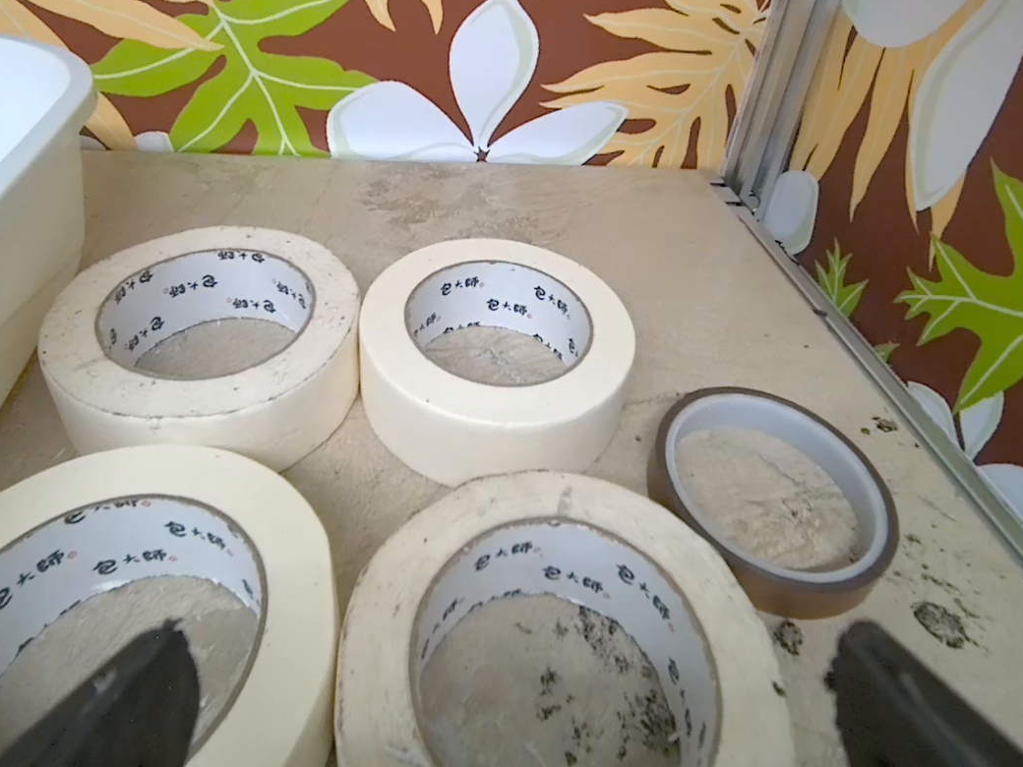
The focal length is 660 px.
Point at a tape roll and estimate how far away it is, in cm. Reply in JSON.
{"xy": [222, 272], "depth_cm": 30.2}
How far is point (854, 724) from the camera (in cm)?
9.0
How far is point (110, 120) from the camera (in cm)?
46.2
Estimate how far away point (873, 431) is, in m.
0.307
